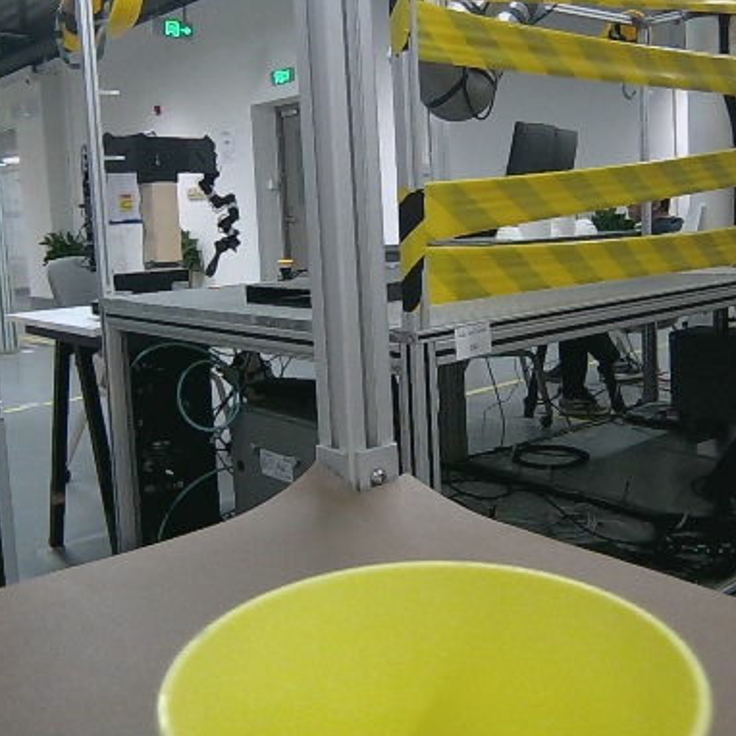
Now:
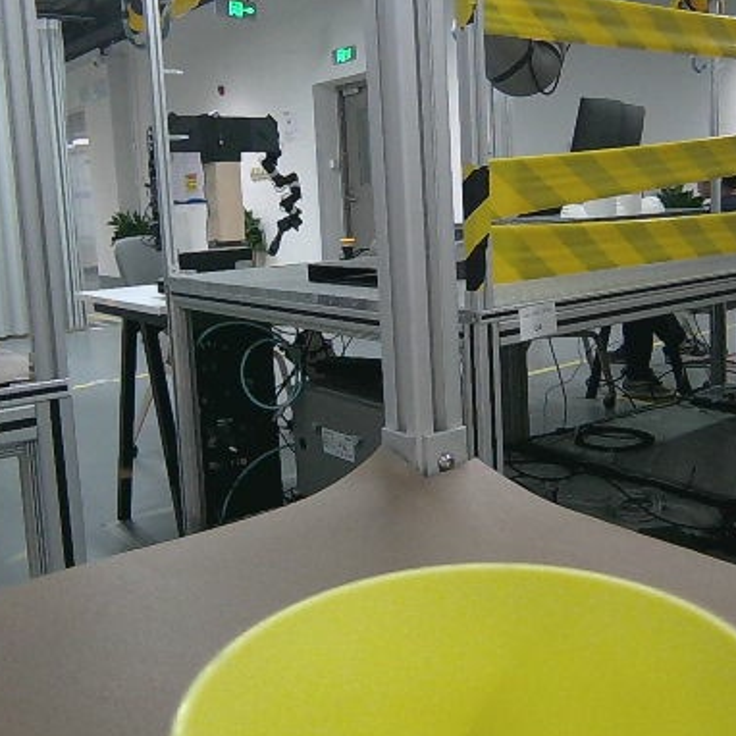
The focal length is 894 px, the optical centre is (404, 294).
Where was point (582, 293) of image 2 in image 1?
[518, 313]
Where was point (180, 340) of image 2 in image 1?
[115, 362]
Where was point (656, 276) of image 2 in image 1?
[589, 296]
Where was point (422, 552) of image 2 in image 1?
[355, 562]
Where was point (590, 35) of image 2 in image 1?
[522, 63]
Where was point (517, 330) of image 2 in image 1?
[453, 349]
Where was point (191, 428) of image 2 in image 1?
[126, 451]
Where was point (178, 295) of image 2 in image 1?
[113, 317]
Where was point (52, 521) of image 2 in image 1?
out of view
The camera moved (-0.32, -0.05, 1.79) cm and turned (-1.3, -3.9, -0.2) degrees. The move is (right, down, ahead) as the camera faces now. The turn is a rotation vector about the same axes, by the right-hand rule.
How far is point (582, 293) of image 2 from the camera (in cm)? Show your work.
Same point in image 1: (518, 313)
Lens distortion: small
With the camera's turn undone = (518, 313) rotated by (1.3, 3.9, 0.2) degrees = (580, 293)
Parallax in x = 580 - 582 = -2 px, too small to triangulate
Depth: about 147.1 cm
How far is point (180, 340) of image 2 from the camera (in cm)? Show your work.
Same point in image 1: (115, 362)
Lens distortion: small
With the camera's turn undone = (115, 362) rotated by (1.3, 3.9, 0.2) degrees = (181, 340)
Parallax in x = 181 - 180 = 1 px, too small to triangulate
Depth: about 234.3 cm
